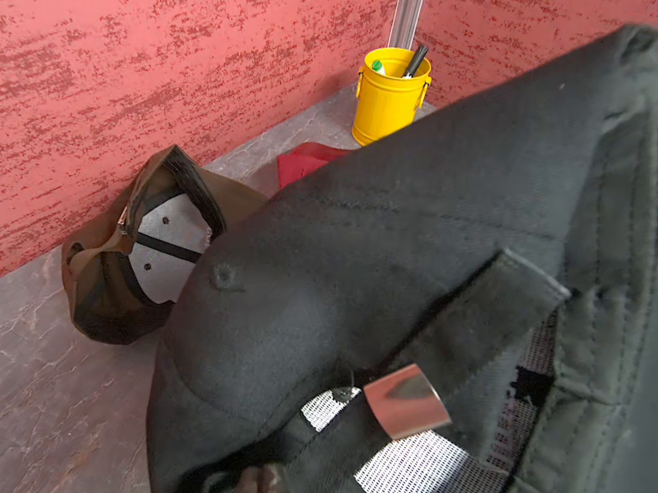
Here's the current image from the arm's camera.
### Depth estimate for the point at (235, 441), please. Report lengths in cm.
Somewhere near 13.4 cm.

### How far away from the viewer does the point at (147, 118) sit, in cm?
It's roughly 48.8 cm from the lens.

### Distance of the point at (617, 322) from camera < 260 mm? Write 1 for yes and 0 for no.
1

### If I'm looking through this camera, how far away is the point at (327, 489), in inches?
Its depth is about 5.0 in.

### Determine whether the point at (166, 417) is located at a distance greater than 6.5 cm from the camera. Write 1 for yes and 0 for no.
1

